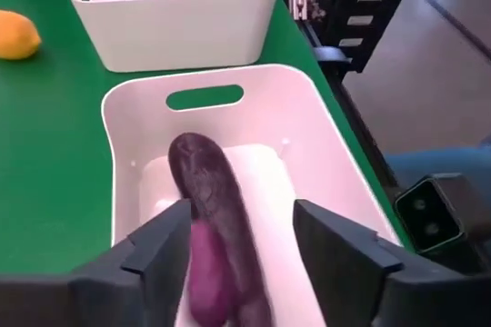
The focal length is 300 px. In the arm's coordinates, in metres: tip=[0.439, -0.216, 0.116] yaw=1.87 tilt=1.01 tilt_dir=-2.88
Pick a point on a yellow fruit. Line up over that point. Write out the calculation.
Yellow fruit: at (4, 31)
Spot straight below the gripper: (226, 280)
Offset right in the image ~ -0.224 m
Offset up in the image ~ 0.239 m
Image right, in the arm's axes = (cos(yaw), sin(yaw)) = (cos(1.87), sin(1.87)) = (-0.295, 0.956)
Image up, in the arm's axes = (-sin(yaw), cos(yaw)) = (-0.956, -0.295)
Move = offset right * image right + offset up * image up = -0.224 * (-0.295, 0.956) + 0.239 * (-0.956, -0.295) = (-0.162, -0.285) m
Goal = tip + move = (0.439, -0.216) + (-0.162, -0.285) = (0.277, -0.501) m
Distance to move = sqrt((-0.162)**2 + (-0.285)**2) = 0.328 m
Lined up before the move (within 0.02 m)? 0.328 >= 0.02, so no
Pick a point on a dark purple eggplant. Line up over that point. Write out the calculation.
Dark purple eggplant: at (201, 169)
Spot straight below the gripper: (226, 280)
Offset right in the image ~ -0.017 m
Offset up in the image ~ 0.070 m
Image right, in the arm's axes = (cos(yaw), sin(yaw)) = (cos(1.87), sin(1.87)) = (-0.295, 0.956)
Image up, in the arm's axes = (-sin(yaw), cos(yaw)) = (-0.956, -0.295)
Move = offset right * image right + offset up * image up = -0.017 * (-0.295, 0.956) + 0.070 * (-0.956, -0.295) = (-0.062, -0.037) m
Goal = tip + move = (0.439, -0.216) + (-0.062, -0.037) = (0.377, -0.253) m
Distance to move = sqrt((-0.062)**2 + (-0.037)**2) = 0.072 m
Lined up before the move (within 0.02 m)? 0.072 >= 0.02, so no
